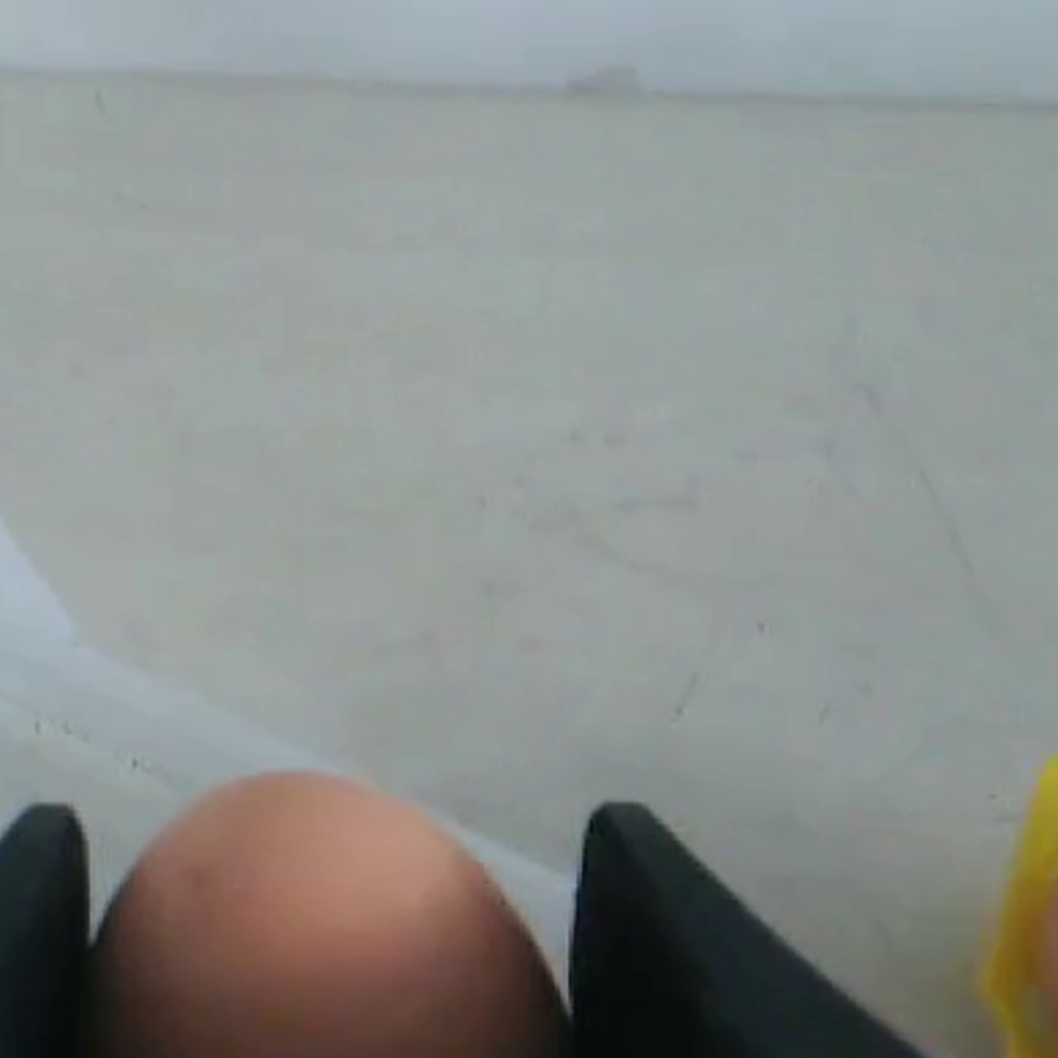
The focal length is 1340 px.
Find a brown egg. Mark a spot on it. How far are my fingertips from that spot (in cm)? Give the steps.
Where the fingertips would meet: at (338, 902), depth ≈ 12.0 cm
Brown egg: at (327, 1048), depth ≈ 9.1 cm
Forward = object depth - fingertip depth = 9.1 - 12.0 = -2.9 cm
Right of the fingertips ≈ -0.1 cm
Down from the fingertips ≈ 0.2 cm
Distance = √(forward² + right² + down²) = √((-2.9)² + (-0.1)² + 0.2²) = 2.9 cm
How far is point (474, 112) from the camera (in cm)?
42.5
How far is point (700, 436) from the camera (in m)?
0.359
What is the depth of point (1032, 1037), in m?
0.234
